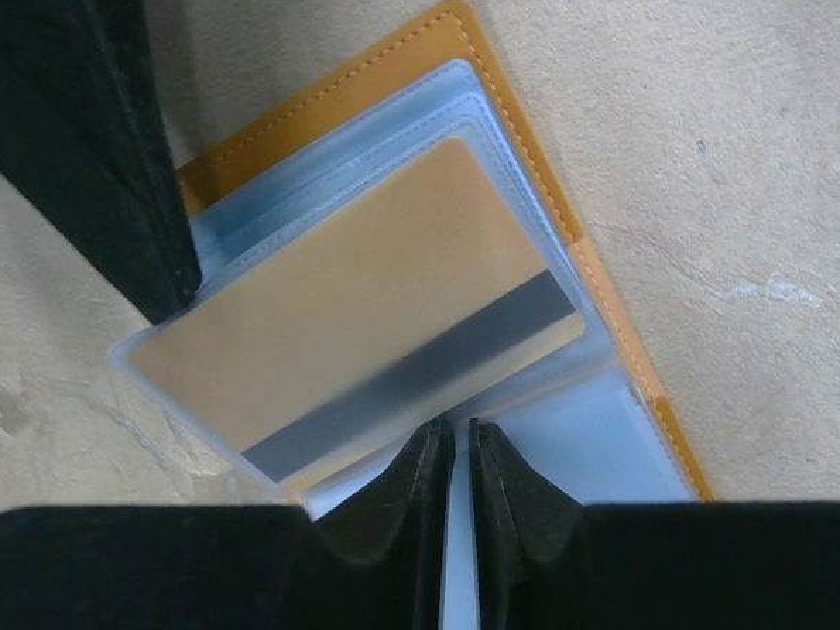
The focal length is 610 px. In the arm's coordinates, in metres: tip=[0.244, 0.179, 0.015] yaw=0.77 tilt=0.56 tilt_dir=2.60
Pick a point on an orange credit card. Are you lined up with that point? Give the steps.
Orange credit card: pixel (352, 305)
Where the gripper would land: (457, 448)
Error right in the image ≈ -0.021 m
Error up in the image ≈ 0.036 m
Image right, in the arm's axes = (cos(yaw), sin(yaw)) = (cos(0.77), sin(0.77)) = (0.718, 0.696)
Image up, in the arm's axes = (-sin(yaw), cos(yaw)) = (-0.696, 0.718)
Move = error right × image right + error up × image up = -0.021 × (0.718, 0.696) + 0.036 × (-0.696, 0.718) = (-0.040, 0.011) m
Goal = tip + move = (0.244, 0.179) + (-0.040, 0.011) = (0.204, 0.190) m
Distance to move = √((-0.040)² + 0.011²) = 0.041 m
Lined up (within 0.02 m)? 0.041 ≥ 0.02, so no
